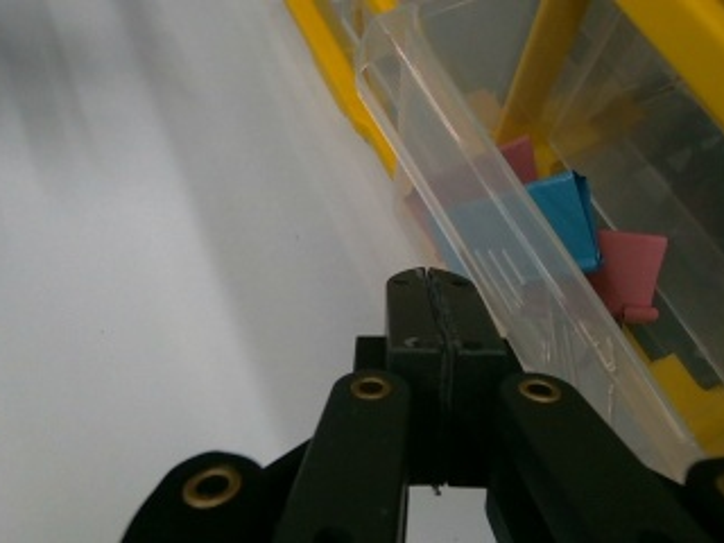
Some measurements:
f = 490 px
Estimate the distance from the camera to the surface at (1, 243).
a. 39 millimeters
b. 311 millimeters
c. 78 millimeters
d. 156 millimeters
b
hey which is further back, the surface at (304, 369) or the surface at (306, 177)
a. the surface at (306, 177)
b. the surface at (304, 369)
a
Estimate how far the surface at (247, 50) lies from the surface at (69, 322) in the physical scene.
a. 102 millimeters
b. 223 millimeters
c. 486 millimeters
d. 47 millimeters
b
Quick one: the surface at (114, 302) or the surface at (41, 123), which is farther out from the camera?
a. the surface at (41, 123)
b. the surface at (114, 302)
a
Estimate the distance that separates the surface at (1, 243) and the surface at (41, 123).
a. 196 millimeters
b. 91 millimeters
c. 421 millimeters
b
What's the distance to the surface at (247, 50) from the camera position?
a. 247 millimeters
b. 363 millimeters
b
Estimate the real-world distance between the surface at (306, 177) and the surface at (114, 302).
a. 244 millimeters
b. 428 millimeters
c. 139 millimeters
c
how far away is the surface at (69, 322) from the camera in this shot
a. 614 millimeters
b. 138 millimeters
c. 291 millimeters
c
